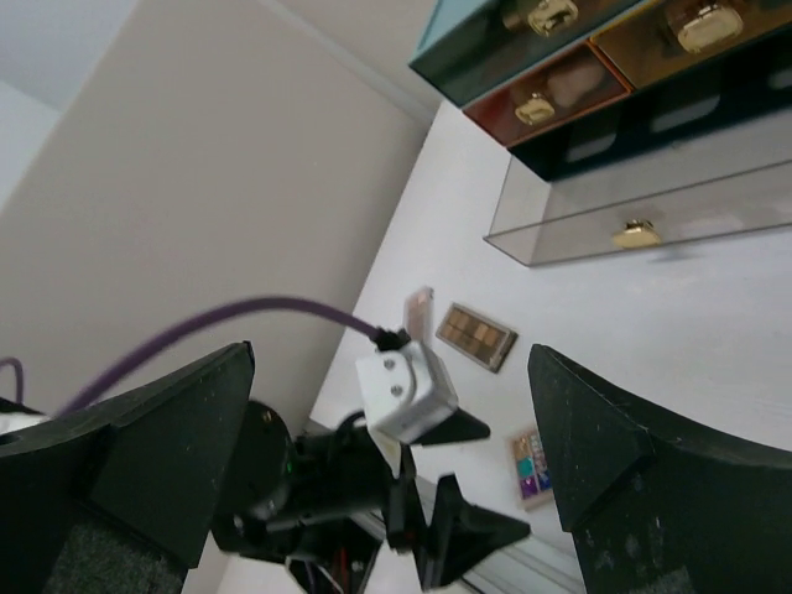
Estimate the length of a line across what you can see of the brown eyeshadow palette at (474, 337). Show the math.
Real size ~ 5.0 cm
Endpoints: (465, 355), (486, 318)
Size in pixels = sqrt((486 - 465)**2 + (355 - 318)**2) = 43 px
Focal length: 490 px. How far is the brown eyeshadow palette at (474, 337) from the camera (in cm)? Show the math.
Depth = focal length * real size / size in pixels = 490 * 5.0 / 43 = 57.0 cm
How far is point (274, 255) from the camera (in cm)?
89.0
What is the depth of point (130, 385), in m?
0.754
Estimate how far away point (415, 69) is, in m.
0.501
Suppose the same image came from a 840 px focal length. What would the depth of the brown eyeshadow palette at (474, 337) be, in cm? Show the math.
Depth = focal length * real size / size in pixels = 840 * 5.0 / 43 = 97.7 cm
